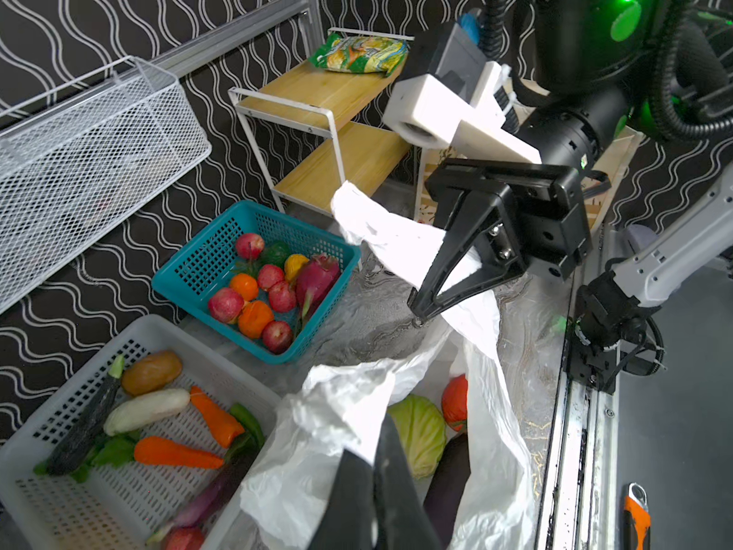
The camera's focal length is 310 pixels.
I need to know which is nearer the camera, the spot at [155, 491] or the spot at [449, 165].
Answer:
The spot at [449, 165]
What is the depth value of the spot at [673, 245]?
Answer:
38.4 cm
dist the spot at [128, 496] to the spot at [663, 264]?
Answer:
83.3 cm
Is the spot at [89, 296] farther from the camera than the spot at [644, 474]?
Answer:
Yes
